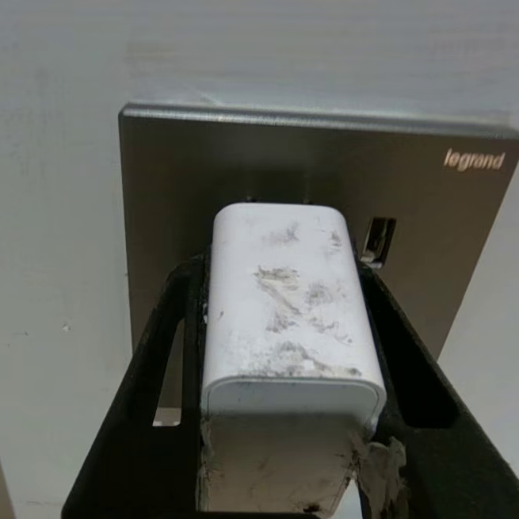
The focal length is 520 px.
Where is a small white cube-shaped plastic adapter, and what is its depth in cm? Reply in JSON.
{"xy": [293, 394], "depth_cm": 8.5}
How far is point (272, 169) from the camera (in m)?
0.118
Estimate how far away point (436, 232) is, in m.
0.127
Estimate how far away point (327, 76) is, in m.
0.115
